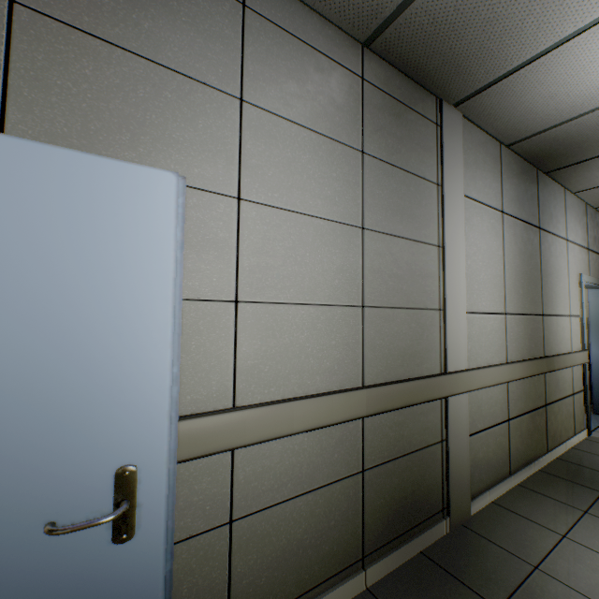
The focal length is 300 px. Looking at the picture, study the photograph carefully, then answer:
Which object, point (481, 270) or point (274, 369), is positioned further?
point (481, 270)

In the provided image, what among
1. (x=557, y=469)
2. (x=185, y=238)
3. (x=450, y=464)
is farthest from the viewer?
(x=557, y=469)

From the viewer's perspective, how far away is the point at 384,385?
72.6 inches

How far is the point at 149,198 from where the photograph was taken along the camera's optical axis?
1.00 metres

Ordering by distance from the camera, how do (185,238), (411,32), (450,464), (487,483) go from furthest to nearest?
(487,483)
(450,464)
(411,32)
(185,238)

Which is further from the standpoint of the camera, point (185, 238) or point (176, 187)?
point (185, 238)

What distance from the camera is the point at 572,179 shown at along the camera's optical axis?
3.71 metres

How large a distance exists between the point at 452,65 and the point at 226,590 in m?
3.28

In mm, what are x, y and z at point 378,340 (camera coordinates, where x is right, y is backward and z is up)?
(501, -1897, -258)

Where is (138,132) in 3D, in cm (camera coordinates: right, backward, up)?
(-64, -119, 67)

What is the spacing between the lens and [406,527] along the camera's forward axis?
197 cm

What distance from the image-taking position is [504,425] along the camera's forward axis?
2.79m

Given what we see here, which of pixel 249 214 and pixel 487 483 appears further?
pixel 487 483

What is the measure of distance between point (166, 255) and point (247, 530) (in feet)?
4.17

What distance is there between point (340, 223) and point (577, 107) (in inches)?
95.4

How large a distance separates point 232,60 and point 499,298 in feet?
9.37

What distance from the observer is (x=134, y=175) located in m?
0.99

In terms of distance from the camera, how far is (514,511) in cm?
242

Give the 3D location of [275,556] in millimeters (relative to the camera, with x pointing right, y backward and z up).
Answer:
(-115, -1440, -1236)

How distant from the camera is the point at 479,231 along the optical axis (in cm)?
269

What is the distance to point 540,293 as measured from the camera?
11.1ft

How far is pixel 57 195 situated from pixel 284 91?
123 centimetres

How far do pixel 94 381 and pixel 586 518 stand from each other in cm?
352
